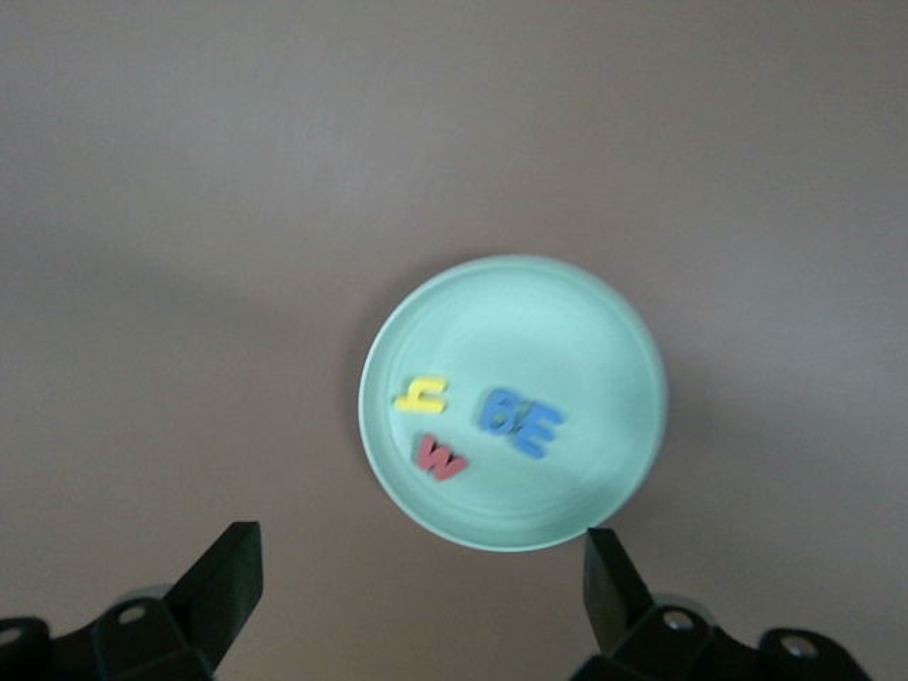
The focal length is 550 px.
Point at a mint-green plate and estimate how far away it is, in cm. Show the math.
Location: (534, 327)
Endpoints: (359, 402), (666, 402)
Apparent size = 666 − 359 = 307 px
Real size ≈ 20.0 cm
Distance = focal length × real size / apparent size = 550 × 20.0 / 307 = 35.8 cm
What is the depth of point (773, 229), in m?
0.36
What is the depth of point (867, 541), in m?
0.40
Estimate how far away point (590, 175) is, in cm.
36.0
